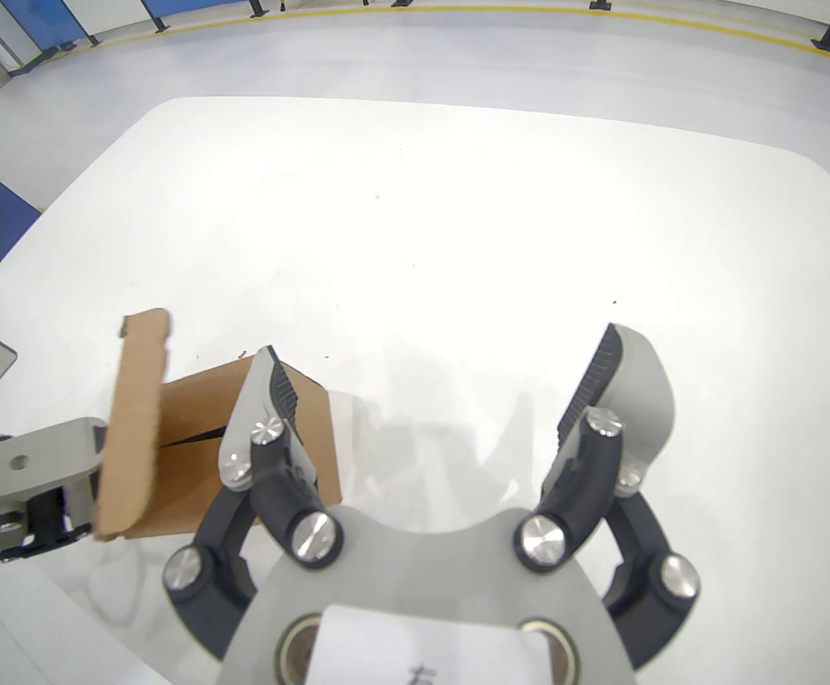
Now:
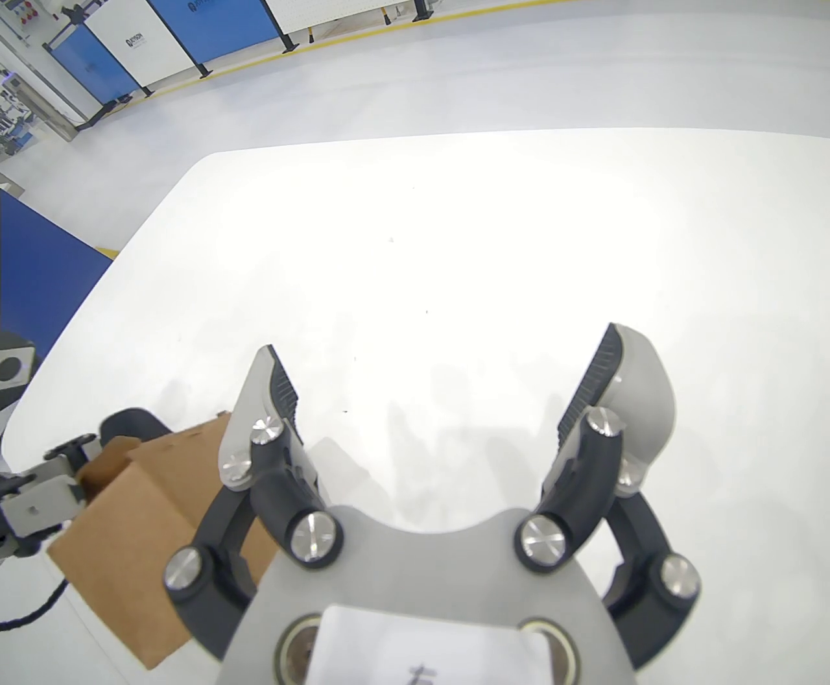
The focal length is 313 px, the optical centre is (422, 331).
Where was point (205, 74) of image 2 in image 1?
[161, 29]
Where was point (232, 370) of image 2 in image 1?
[199, 313]
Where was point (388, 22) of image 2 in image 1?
[365, 3]
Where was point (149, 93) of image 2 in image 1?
[96, 43]
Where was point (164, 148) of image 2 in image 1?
[108, 101]
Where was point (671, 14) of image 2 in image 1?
[635, 37]
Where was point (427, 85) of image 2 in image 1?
[402, 71]
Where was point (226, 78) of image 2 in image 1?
[184, 35]
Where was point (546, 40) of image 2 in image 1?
[520, 45]
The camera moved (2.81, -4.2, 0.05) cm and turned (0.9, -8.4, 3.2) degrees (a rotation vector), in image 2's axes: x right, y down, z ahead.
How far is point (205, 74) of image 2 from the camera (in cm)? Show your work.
Same point in image 1: (161, 29)
Lens distortion: too large to triangulate
Depth ~ 352.9 cm
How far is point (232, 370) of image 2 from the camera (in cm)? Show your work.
Same point in image 1: (199, 313)
Lens distortion: too large to triangulate
Depth ~ 31.6 cm
